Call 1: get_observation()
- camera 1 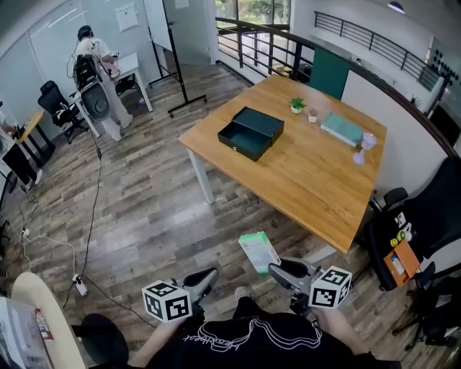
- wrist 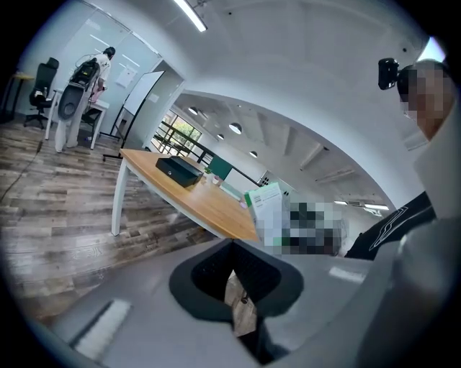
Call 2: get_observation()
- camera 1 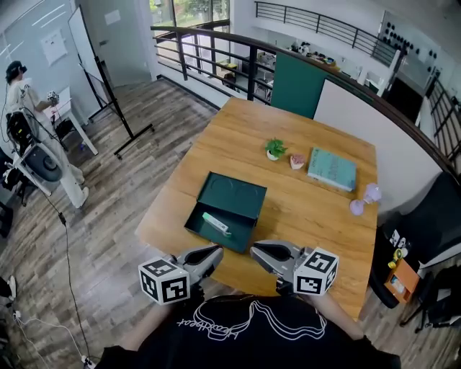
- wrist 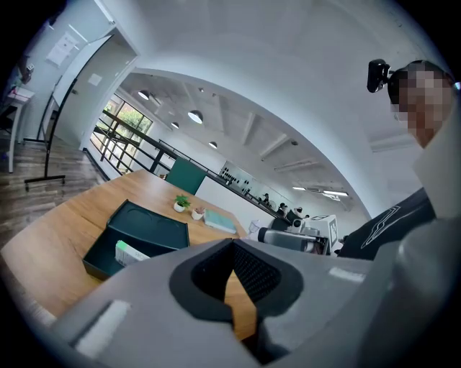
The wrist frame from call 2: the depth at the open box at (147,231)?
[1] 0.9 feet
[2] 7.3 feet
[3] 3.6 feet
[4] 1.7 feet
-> [1]
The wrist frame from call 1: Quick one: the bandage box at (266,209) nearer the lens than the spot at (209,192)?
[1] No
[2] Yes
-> [2]
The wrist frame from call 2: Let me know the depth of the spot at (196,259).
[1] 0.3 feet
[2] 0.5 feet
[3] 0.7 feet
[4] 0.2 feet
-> [4]
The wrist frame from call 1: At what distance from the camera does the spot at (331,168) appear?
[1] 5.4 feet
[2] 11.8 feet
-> [2]
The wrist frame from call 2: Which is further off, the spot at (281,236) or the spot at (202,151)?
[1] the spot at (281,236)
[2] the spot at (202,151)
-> [2]
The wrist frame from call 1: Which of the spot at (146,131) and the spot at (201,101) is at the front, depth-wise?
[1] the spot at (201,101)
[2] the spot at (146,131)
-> [2]
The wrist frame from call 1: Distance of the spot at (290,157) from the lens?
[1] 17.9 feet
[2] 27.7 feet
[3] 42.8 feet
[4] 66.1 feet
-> [1]
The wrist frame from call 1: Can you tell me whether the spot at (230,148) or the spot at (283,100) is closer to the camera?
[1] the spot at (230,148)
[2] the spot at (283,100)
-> [2]
